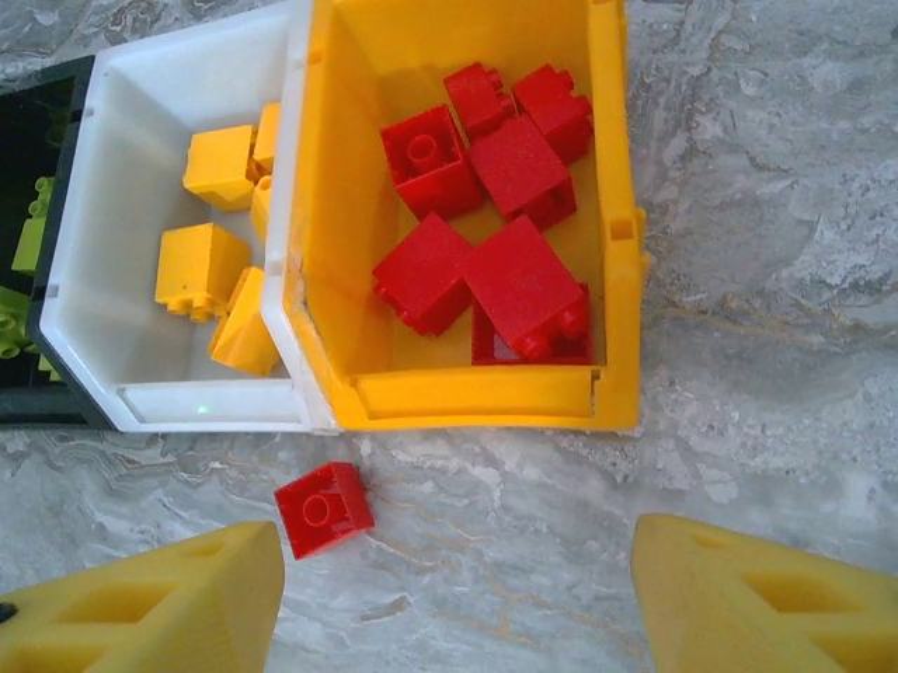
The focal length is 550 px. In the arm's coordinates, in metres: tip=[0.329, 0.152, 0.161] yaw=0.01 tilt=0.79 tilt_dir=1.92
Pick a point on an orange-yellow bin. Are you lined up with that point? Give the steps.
Orange-yellow bin: pixel (477, 393)
Spot straight below the gripper: (568, 518)
Error right in the picture ≈ -0.025 m
Error up in the picture ≈ 0.046 m
Picture right, in the arm's axes = (cos(yaw), sin(yaw)) = (cos(0.01), sin(0.01)) = (1.000, 0.010)
Picture up, in the arm's axes = (-sin(yaw), cos(yaw)) = (-0.010, 1.000)
Move = error right * picture right + error up * picture up = -0.025 * (1.000, 0.010) + 0.046 * (-0.010, 1.000) = (-0.025, 0.046) m
New position = tip + move = (0.329, 0.152) + (-0.025, 0.046) = (0.304, 0.198) m
Distance to move = sqrt((-0.025)^2 + 0.046^2) = 0.052 m
Lined up (within 0.02 m)? 0.052 >= 0.02, so no
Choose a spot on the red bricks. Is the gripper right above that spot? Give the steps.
Red bricks: pixel (519, 281)
Spot straight below the gripper: (568, 518)
Error right in the picture ≈ -0.002 m
Error up in the picture ≈ 0.081 m
Picture right, in the arm's axes = (cos(yaw), sin(yaw)) = (cos(0.01), sin(0.01)) = (1.000, 0.010)
Picture up, in the arm's axes = (-sin(yaw), cos(yaw)) = (-0.010, 1.000)
Move = error right * picture right + error up * picture up = -0.002 * (1.000, 0.010) + 0.081 * (-0.010, 1.000) = (-0.003, 0.081) m
New position = tip + move = (0.329, 0.152) + (-0.003, 0.081) = (0.326, 0.233) m
Distance to move = sqrt((-0.003)^2 + 0.081^2) = 0.081 m
Lined up (within 0.02 m)? 0.081 >= 0.02, so no
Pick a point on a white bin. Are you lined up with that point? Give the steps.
White bin: pixel (211, 407)
Spot straight below the gripper: (568, 518)
Error right in the picture ≈ -0.149 m
Error up in the picture ≈ 0.049 m
Picture right, in the arm's axes = (cos(yaw), sin(yaw)) = (cos(0.01), sin(0.01)) = (1.000, 0.010)
Picture up, in the arm's axes = (-sin(yaw), cos(yaw)) = (-0.010, 1.000)
Move = error right * picture right + error up * picture up = -0.149 * (1.000, 0.010) + 0.049 * (-0.010, 1.000) = (-0.149, 0.048) m
New position = tip + move = (0.329, 0.152) + (-0.149, 0.048) = (0.180, 0.200) m
Distance to move = sqrt((-0.149)^2 + 0.048^2) = 0.157 m
Lined up (within 0.02 m)? 0.157 >= 0.02, so no
